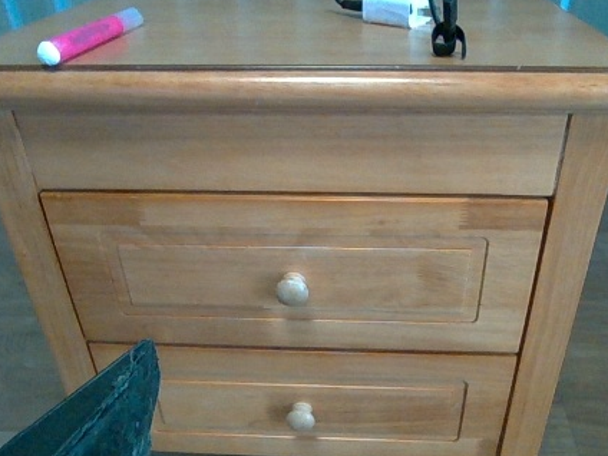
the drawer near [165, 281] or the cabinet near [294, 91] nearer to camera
cabinet
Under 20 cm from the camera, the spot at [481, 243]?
no
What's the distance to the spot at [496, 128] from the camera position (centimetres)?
37.6
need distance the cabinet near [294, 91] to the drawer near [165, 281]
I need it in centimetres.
20.5
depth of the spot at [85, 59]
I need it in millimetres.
401
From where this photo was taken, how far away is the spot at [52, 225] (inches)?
18.2
